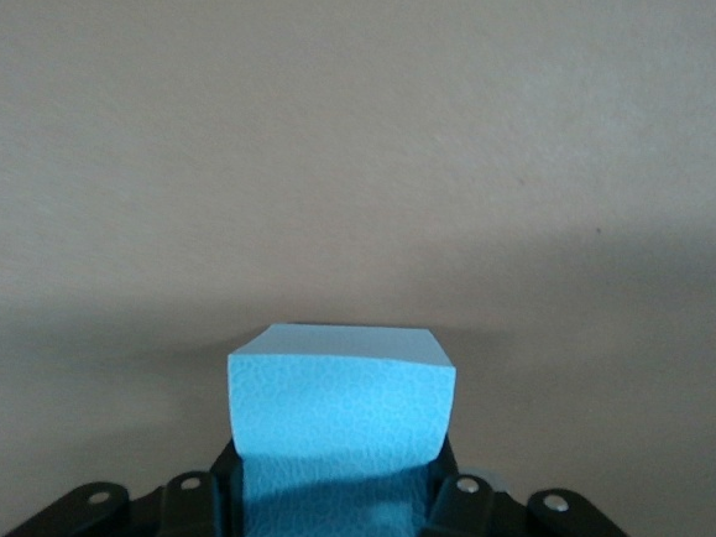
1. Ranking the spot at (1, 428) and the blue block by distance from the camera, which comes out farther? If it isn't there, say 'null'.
The more distant is the spot at (1, 428).
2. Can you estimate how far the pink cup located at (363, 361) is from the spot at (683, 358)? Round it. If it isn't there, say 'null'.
null
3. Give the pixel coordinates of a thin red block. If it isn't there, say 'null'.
null
